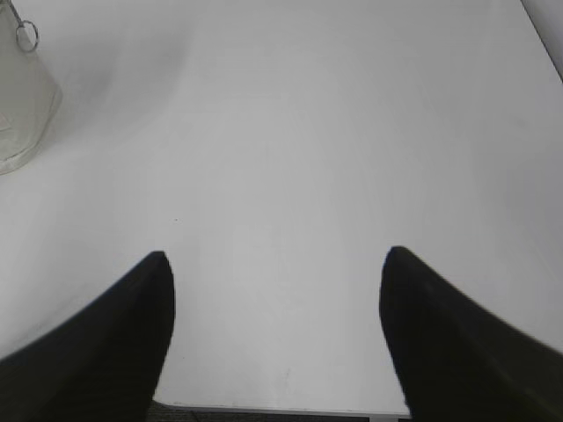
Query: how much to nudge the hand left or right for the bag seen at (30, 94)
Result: left by 21.0 cm
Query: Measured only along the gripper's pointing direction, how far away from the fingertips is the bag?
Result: about 28.6 cm
